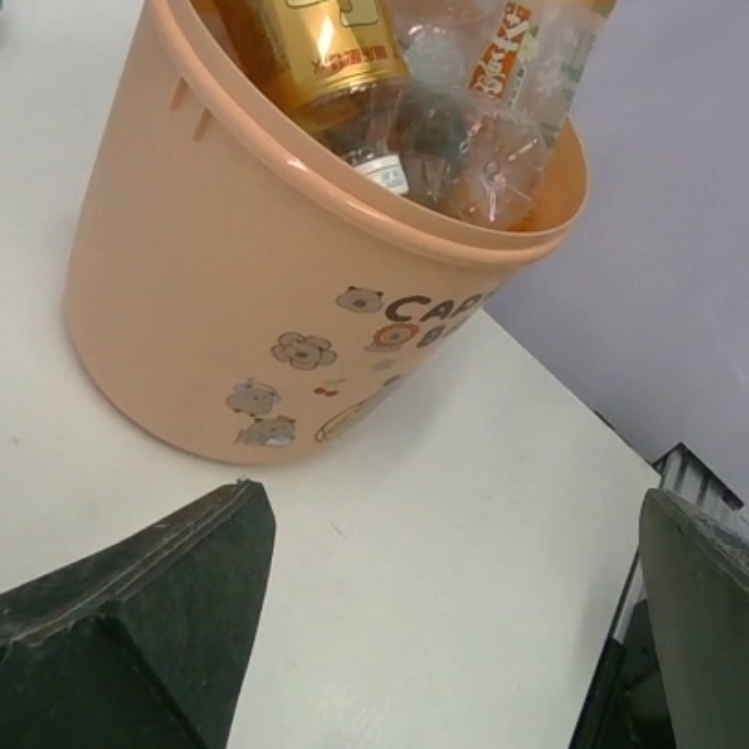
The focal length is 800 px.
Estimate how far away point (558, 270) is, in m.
0.771
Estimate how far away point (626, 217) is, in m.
0.725
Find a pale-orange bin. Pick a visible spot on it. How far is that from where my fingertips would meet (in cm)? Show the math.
Where the fingertips would meet: pixel (451, 500), depth: about 14.9 cm
Pale-orange bin: pixel (274, 287), depth: about 36.1 cm
Forward = object depth - fingertip depth = 36.1 - 14.9 = 21.2 cm
Right of the fingertips: about -8.7 cm
Down from the fingertips: about -7.3 cm
Distance = sqrt(forward^2 + right^2 + down^2) = sqrt(21.2^2 + (-8.7)^2 + (-7.3)^2) = 24.1 cm
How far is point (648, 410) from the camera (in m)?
0.819
